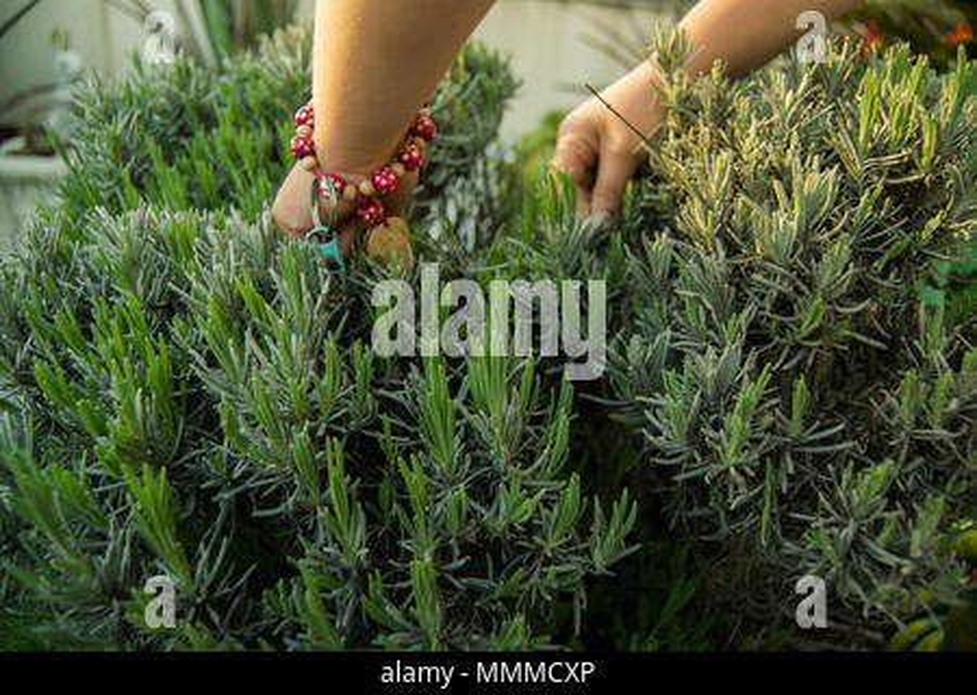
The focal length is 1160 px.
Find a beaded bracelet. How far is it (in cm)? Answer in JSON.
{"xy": [368, 190], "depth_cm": 51.9}
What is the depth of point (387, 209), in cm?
55.1
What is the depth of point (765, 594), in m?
0.540
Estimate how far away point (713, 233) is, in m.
0.492
